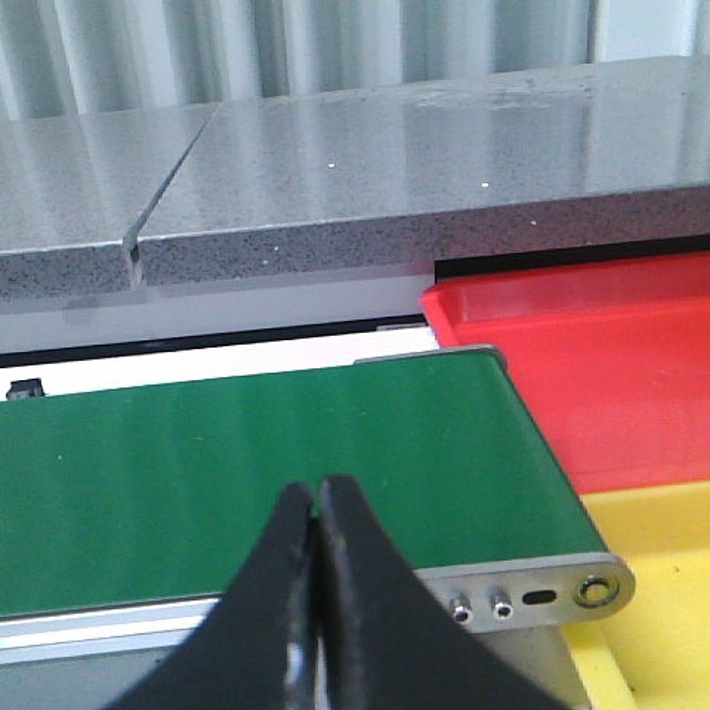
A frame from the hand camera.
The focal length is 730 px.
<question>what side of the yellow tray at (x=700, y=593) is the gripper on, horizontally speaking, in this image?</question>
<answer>left</answer>
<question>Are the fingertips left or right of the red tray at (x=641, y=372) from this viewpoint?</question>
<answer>left</answer>
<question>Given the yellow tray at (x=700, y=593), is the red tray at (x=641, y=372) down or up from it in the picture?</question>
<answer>up</answer>
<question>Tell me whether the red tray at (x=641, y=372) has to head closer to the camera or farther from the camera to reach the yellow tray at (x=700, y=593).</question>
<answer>closer</answer>
